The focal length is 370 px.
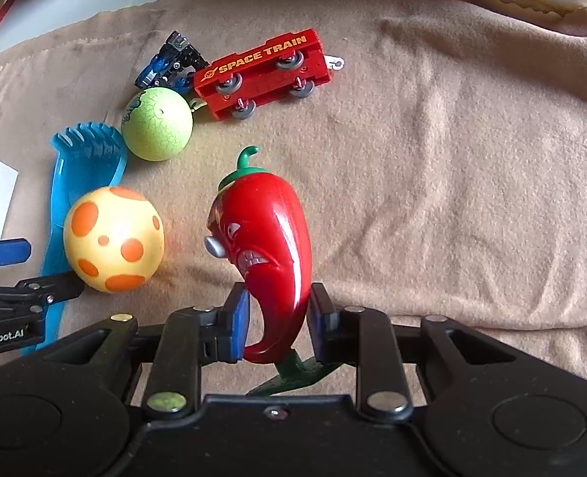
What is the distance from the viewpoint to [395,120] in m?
0.204

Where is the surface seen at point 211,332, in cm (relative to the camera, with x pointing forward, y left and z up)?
(9.5, 2.1, -2.5)

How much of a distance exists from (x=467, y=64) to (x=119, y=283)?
0.804 ft

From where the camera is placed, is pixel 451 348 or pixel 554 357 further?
pixel 554 357

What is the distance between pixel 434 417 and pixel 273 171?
0.579 ft

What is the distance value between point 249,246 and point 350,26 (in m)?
0.194

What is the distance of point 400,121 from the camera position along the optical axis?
0.667 feet

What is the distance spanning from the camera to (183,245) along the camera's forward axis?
0.215 m

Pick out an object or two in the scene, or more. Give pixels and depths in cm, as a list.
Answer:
- red chilli toy (270, 239): 11.8 cm

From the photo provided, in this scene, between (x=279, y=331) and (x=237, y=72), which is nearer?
(x=279, y=331)

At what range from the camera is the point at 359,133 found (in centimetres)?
20.7

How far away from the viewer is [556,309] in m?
0.155

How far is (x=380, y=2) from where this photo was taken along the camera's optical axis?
22.9 centimetres

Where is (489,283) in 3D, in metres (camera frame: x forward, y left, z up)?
(0.172, -0.100, -0.024)

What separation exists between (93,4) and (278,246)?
1.350 ft

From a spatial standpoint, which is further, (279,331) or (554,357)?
(554,357)

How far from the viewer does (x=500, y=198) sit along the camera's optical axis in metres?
0.180

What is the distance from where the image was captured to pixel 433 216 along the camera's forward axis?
0.187m
